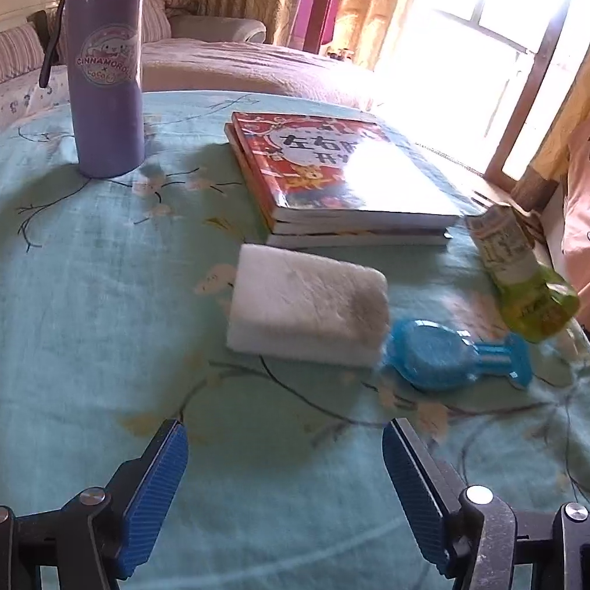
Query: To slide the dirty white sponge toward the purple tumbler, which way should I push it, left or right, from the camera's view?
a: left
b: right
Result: a
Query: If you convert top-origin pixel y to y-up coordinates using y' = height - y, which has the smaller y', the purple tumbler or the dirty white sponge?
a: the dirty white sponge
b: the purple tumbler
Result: a
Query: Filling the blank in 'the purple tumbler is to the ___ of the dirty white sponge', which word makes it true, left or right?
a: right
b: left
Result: b
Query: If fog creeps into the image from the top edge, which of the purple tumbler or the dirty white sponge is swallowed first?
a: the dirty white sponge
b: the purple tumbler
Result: b
